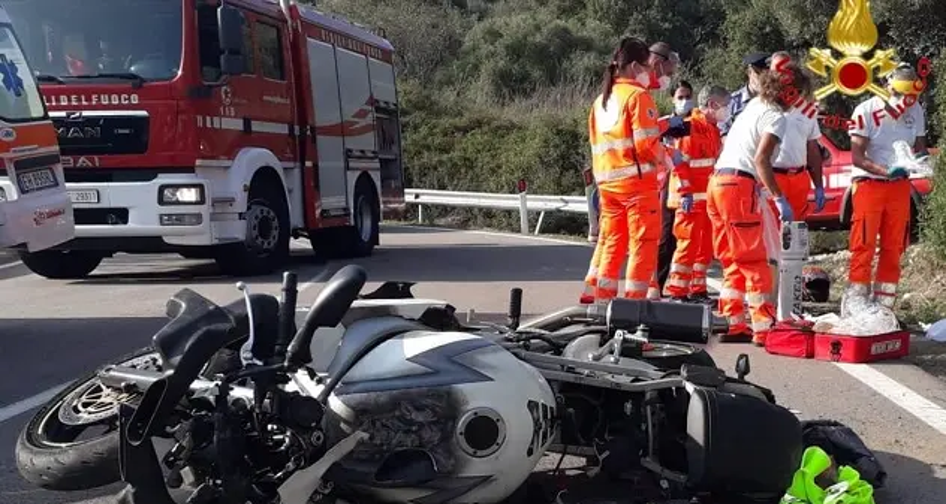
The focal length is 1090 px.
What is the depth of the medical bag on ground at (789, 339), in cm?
684.8
